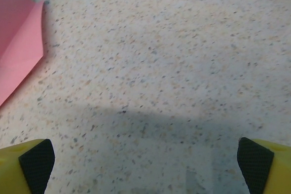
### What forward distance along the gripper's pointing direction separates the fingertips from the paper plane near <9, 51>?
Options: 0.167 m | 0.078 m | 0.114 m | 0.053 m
0.114 m

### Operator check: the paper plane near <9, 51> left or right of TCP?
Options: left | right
left

